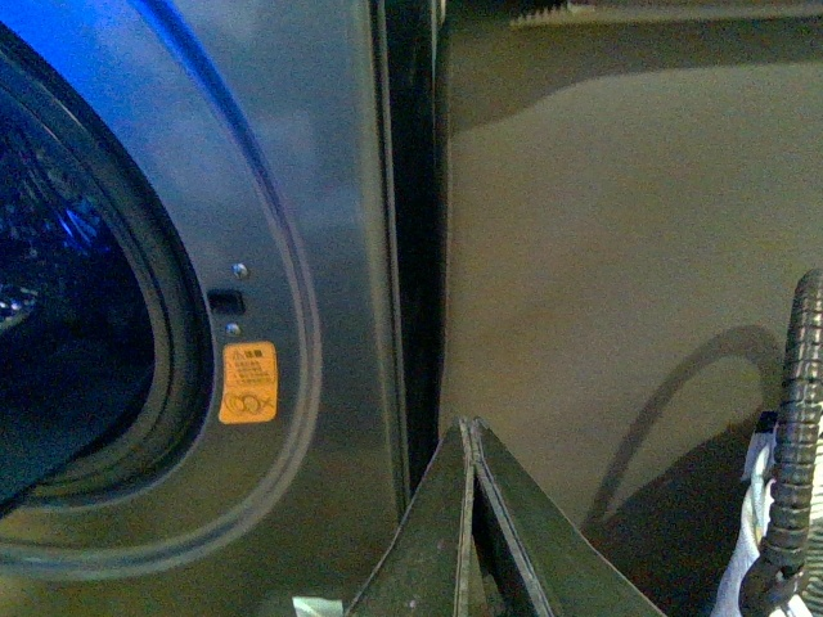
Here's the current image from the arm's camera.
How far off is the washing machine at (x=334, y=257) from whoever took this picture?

25.2 centimeters

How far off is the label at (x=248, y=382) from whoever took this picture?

30.5 centimeters

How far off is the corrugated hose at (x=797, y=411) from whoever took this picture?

17.1 centimeters

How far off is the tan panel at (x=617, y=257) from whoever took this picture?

26.3 centimeters

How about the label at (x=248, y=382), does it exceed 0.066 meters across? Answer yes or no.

no

